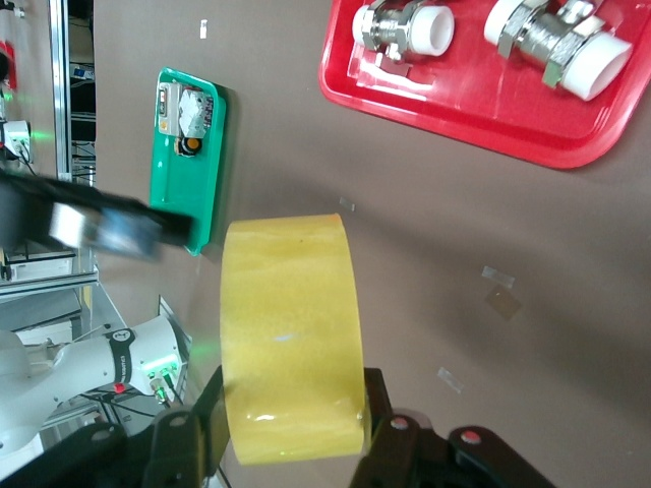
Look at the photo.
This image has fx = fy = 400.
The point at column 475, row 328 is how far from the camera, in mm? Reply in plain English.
Its depth is about 403 mm.
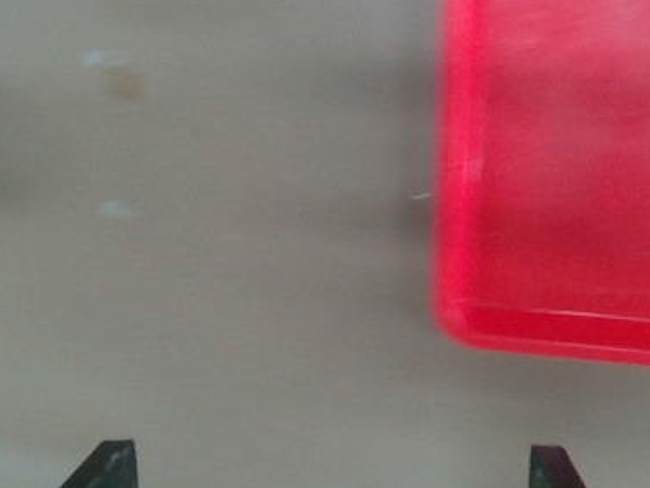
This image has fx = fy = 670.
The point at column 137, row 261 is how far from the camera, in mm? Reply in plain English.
Its depth is about 621 mm.
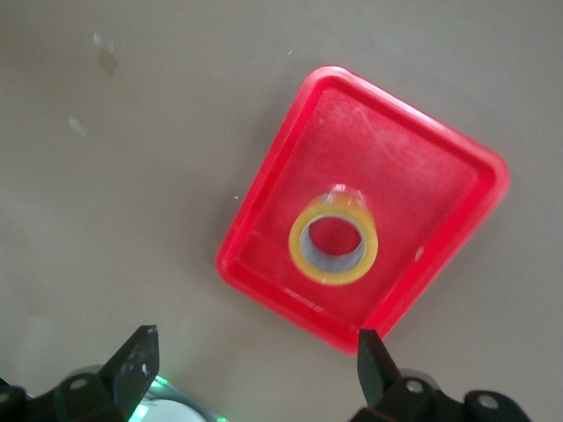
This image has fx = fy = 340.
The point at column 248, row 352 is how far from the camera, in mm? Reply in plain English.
Its depth is about 574 mm.
